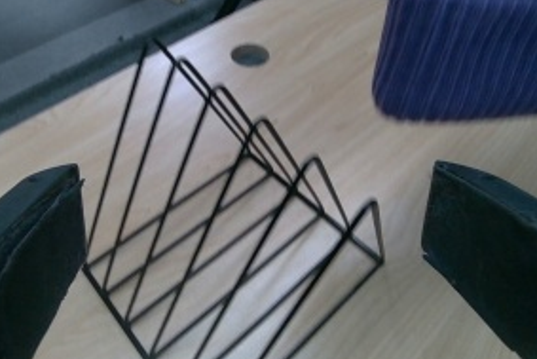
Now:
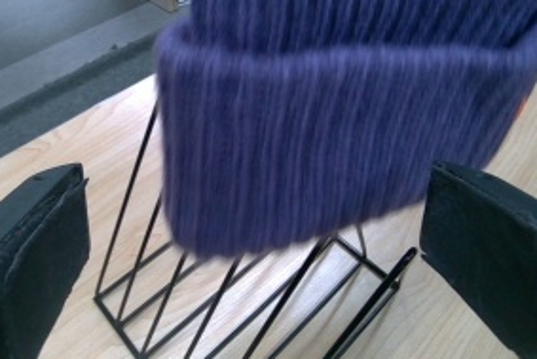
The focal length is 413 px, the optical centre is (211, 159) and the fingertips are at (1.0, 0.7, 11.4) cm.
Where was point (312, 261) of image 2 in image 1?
[295, 236]
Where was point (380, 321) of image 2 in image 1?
[362, 295]
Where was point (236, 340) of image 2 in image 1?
[216, 313]
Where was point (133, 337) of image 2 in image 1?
[118, 305]
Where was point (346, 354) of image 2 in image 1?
[325, 326]
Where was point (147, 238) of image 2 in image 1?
[124, 221]
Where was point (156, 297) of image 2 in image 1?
[139, 270]
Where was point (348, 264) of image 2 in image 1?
[332, 240]
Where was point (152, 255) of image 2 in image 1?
[129, 236]
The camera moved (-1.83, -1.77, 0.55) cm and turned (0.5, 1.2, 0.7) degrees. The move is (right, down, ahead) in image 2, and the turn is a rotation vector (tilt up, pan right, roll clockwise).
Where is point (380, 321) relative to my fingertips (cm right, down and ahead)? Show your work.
In image 1: (362, 295)
Lens distortion: small
With the camera's turn undone = (362, 295) rotated by (-0.5, -1.2, -0.7) degrees = (354, 296)
Parallax in x = 354 - 380 = -26 px
Pixels from centre = 354 - 211 = 143 px
Depth = (focal length * move right - pixels from centre * move ahead) / parallax = (413 * (-1.83) - 143 * 0.55) / (-26) = (-755.79 - 78.65) / (-26) = -834.44 / (-26) = 32.1 cm
Right of the camera ≈ 13.3 cm
Down from the camera ≈ 12.7 cm
Offset = (right, down, depth) - fingertips = (13.3, 12.7, 32.1) - (1.0, 0.7, 11.4) = (12.3, 12.0, 20.7) cm
Would closing now pinch that exact spot? no
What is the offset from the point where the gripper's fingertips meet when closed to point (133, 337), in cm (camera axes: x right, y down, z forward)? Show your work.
In image 1: (118, 305)
Lens distortion: small
With the camera's turn undone = (118, 305) rotated by (-0.5, -1.2, -0.7) degrees = (110, 311)
Parallax in y = 311 - 337 = -26 px
Pixels from centre = 311 - 159 = 152 px
Depth = (focal length * move down - pixels from centre * move ahead) / parallax = (413 * (-1.77) - 152 * 0.55) / (-26) = (-731.01 - 83.6) / (-26) = -814.61 / (-26) = 31.3 cm
Right of the camera = (x - centre x) * depth / focal length = (133 - 211) * 31.3 / 413 = -5.9 cm
Down from the camera = (y - centre y) * depth / focal length = (337 - 159) * 31.3 / 413 = 13.5 cm
Offset = (right, down, depth) - fingertips = (-5.9, 13.5, 31.3) - (1.0, 0.7, 11.4) = (-6.9, 12.8, 19.9) cm
Would closing now pinch that exact spot? no
